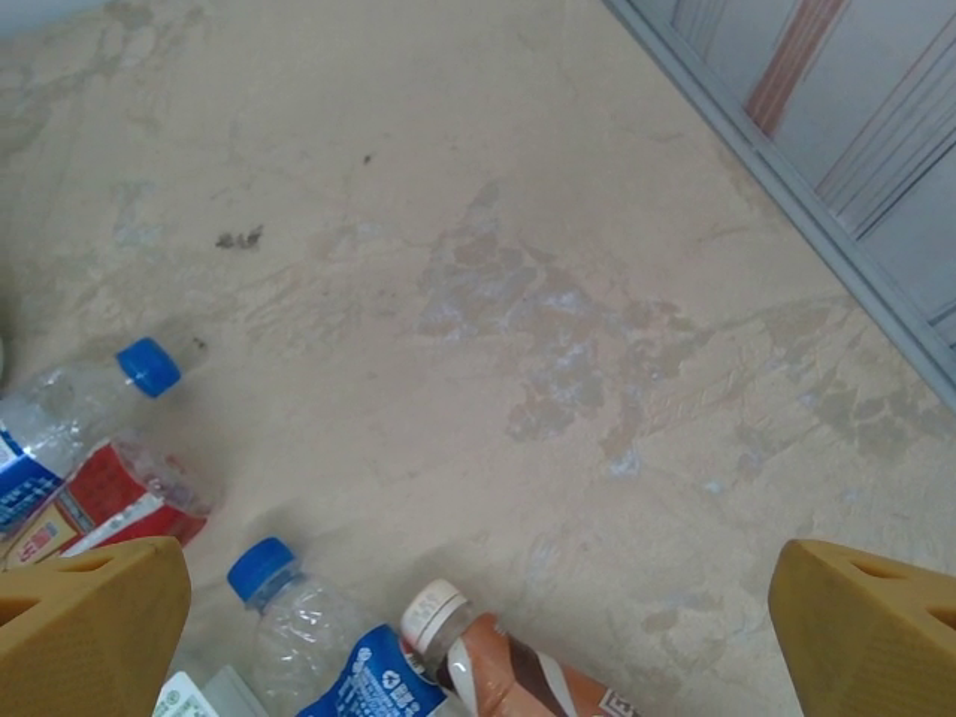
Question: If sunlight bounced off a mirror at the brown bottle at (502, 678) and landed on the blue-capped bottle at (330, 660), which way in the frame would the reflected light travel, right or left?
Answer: left

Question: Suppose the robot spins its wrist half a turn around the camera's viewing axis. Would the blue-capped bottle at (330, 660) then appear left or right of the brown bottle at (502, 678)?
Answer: right

